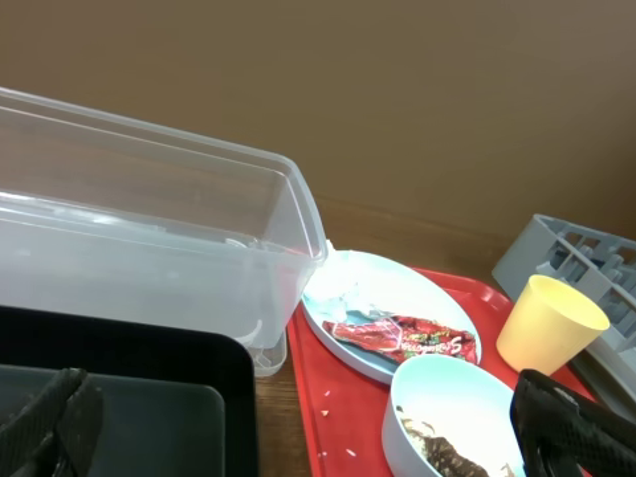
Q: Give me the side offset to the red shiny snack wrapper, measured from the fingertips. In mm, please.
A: Right 82 millimetres
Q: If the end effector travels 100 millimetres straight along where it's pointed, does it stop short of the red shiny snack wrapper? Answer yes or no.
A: Yes
